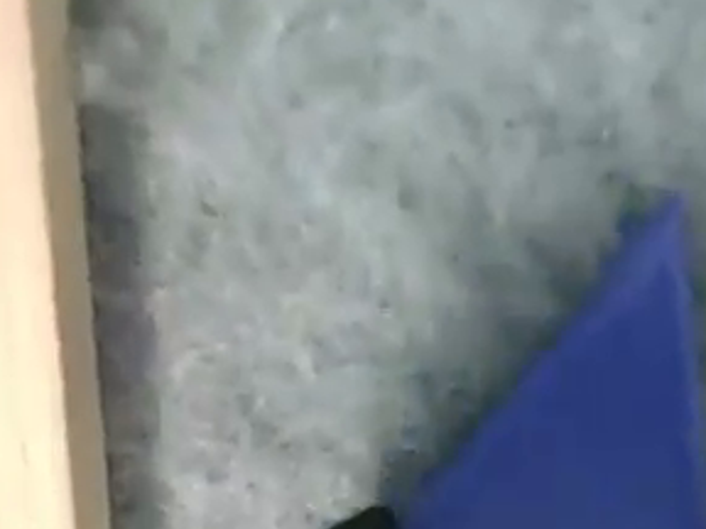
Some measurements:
> What is the depth value of the dark blue triangle at (x=592, y=466), in centimetres?
10
> How far off is pixel (x=449, y=15) from whoever took this picture, in centimetres?
10
> Tell me the distance between the camera and pixel (x=283, y=133). [centimetres]
10
> What depth would a depth sensor at the camera report for pixel (x=371, y=461), in centimetres?
12
> depth from camera for pixel (x=476, y=459)
[centimetres]
11
> What is the distance between pixel (x=371, y=461) and pixel (x=131, y=280), measured point to point, in centimetres?
3
